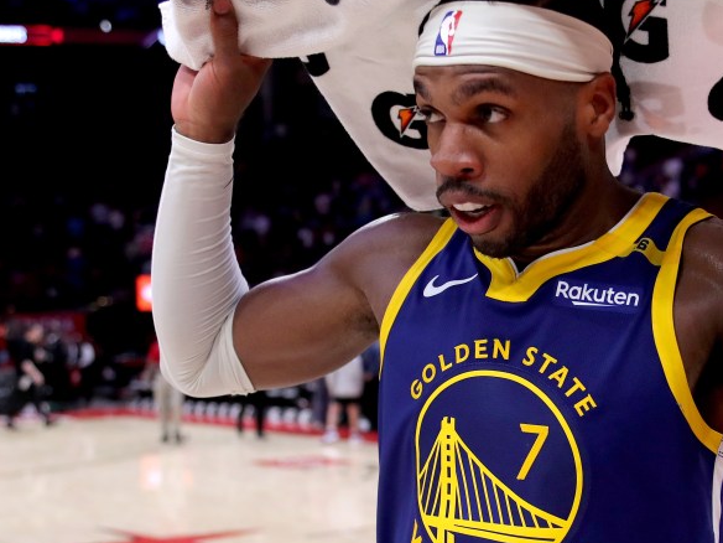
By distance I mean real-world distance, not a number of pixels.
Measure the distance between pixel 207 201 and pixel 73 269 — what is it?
25.1 m

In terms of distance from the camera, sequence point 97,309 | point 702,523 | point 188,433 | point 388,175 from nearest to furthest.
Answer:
point 702,523 → point 388,175 → point 188,433 → point 97,309

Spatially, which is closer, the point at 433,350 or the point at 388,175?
the point at 433,350

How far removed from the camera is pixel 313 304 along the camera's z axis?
1717 millimetres

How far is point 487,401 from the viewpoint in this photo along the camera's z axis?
1345 mm

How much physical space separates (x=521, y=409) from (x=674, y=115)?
0.51 metres

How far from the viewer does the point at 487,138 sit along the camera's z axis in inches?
53.2

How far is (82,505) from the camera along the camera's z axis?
410 inches

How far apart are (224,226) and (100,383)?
22.3 metres

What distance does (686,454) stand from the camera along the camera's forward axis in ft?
4.12

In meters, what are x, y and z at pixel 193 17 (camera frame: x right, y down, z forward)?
(-0.22, -0.33, 1.63)

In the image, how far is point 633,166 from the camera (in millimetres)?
21409

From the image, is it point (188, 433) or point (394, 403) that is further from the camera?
point (188, 433)

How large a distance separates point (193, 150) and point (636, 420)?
2.50ft

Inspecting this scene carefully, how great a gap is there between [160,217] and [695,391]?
0.80 meters

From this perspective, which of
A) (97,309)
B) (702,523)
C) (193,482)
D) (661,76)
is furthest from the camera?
(97,309)

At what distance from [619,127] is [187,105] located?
0.60m

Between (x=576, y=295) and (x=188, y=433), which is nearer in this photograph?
(x=576, y=295)

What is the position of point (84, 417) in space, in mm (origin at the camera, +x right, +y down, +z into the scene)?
(-4658, 2485, 20504)

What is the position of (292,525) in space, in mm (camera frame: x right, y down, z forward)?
(-542, 1997, 9301)

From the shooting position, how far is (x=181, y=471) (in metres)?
12.7

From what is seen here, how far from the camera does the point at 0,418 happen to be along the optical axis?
20.3 meters

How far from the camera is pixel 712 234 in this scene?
1.34 m
